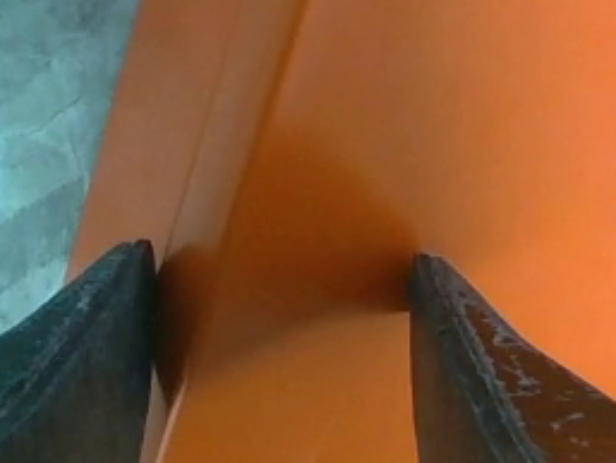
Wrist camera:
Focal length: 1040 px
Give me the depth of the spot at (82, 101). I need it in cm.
19 cm from the camera.

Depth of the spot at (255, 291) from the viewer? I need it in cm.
14 cm from the camera.

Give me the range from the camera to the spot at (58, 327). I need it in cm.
Approximately 11 cm.

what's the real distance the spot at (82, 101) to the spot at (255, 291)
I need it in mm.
approx 69 mm

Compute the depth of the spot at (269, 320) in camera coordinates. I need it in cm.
Around 14 cm.

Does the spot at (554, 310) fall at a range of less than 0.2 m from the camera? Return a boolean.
true

